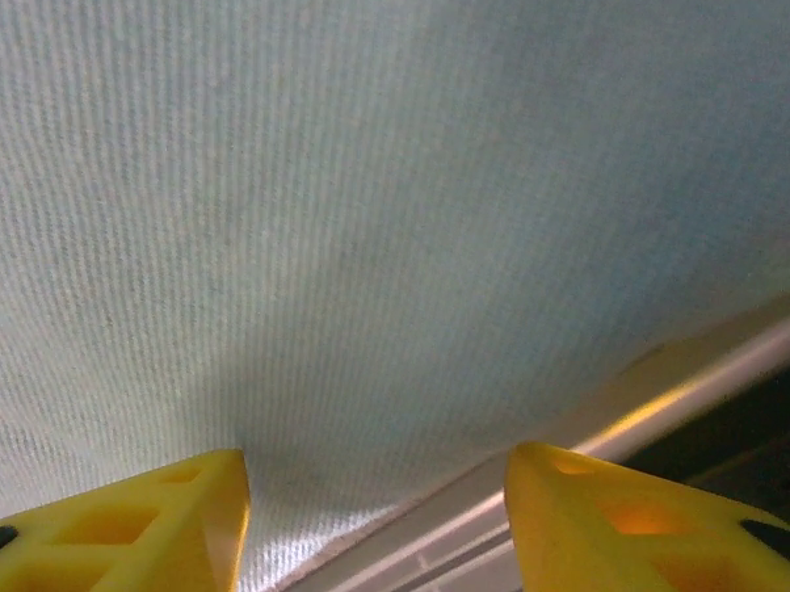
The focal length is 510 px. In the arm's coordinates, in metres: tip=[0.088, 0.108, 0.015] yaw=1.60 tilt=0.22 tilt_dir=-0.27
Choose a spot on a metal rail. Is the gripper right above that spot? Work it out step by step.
Metal rail: pixel (582, 423)
Going straight down, the gripper lands at: (378, 454)
Error right in the picture: about 0.037 m
Error up in the picture: about 0.006 m
Picture right, in the arm's axes = (cos(yaw), sin(yaw)) = (cos(1.60), sin(1.60)) = (-0.029, 1.000)
Picture up, in the arm's axes = (-sin(yaw), cos(yaw)) = (-1.000, -0.029)
Move = error right * picture right + error up * picture up = 0.037 * (-0.029, 1.000) + 0.006 * (-1.000, -0.029) = (-0.007, 0.037) m
New position = tip + move = (0.088, 0.108) + (-0.007, 0.037) = (0.081, 0.145) m
Length of the move = sqrt((-0.007)^2 + 0.037^2) = 0.038 m
Lined up (within 0.02 m)? 0.038 >= 0.02, so no
